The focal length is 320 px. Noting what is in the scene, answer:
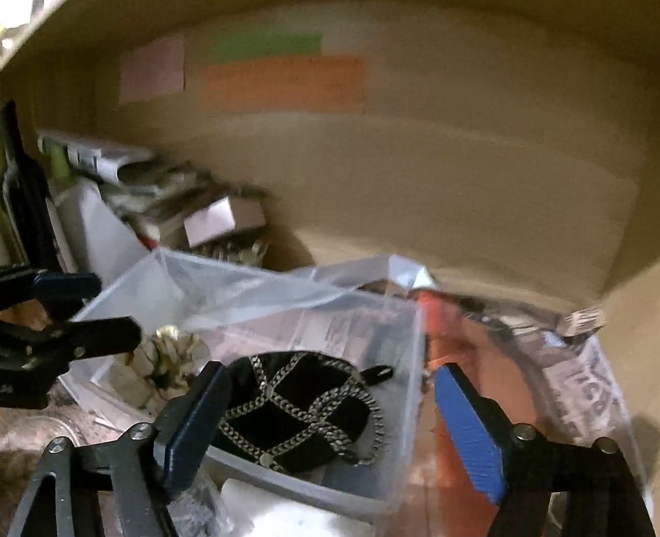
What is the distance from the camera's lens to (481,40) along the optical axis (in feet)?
0.69

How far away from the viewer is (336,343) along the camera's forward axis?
0.29 m

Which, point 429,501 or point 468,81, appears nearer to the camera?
point 429,501

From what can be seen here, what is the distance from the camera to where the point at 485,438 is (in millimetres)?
68

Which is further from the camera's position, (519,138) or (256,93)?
(256,93)

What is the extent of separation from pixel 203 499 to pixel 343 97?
1.141 ft

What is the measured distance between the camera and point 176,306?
31.0 centimetres

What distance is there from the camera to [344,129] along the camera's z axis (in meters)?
0.31

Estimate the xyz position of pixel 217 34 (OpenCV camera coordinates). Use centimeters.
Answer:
(-13.3, -28.1, 28.2)

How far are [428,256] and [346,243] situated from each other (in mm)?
97

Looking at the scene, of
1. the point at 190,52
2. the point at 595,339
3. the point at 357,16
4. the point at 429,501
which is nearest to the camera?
the point at 429,501

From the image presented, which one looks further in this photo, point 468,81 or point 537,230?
point 537,230

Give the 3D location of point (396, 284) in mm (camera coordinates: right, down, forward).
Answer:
(79, 18, 367)

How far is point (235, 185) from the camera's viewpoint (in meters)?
0.37

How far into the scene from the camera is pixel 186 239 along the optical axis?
0.36 m

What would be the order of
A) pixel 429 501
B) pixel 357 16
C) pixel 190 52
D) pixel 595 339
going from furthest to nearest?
1. pixel 190 52
2. pixel 595 339
3. pixel 357 16
4. pixel 429 501

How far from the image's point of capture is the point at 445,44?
22.7cm

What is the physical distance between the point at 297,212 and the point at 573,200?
1.035 ft

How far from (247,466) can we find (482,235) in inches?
11.95

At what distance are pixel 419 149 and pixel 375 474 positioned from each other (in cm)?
28.8

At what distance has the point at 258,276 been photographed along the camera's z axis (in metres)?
0.26

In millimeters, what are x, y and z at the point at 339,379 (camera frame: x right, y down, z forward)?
(7, 80, 220)

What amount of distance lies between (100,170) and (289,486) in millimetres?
354
